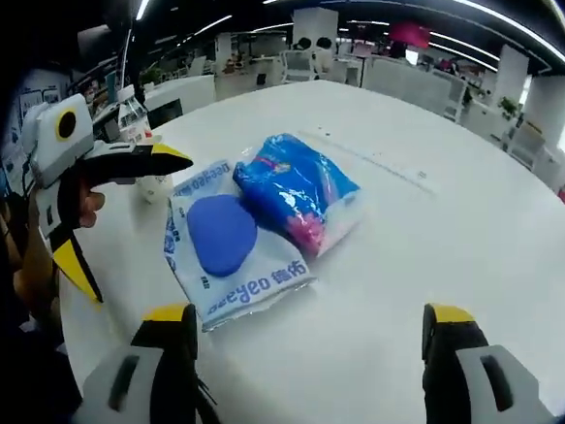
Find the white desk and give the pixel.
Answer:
(481, 232)

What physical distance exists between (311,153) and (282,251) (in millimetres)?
100

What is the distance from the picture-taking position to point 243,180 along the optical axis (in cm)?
21.0

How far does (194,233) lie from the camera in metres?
0.21

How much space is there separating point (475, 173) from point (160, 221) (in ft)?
1.93

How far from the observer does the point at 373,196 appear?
252 millimetres

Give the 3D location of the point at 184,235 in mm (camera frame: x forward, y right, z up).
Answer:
(219, -114, -26)

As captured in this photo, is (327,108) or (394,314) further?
(327,108)

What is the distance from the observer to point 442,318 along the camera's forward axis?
6.7 centimetres

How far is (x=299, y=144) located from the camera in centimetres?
21.2

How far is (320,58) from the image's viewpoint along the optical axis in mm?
1986

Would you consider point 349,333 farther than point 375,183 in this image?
No

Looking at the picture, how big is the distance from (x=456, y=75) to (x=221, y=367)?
126.87 inches

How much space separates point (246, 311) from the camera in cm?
13.9

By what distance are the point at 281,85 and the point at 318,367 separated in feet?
3.11

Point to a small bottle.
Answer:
[127, 111]

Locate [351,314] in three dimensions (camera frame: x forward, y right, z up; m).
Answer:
(0.152, 0.056, -0.087)

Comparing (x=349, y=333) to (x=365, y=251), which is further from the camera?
(x=365, y=251)

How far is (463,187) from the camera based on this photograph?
0.26 m
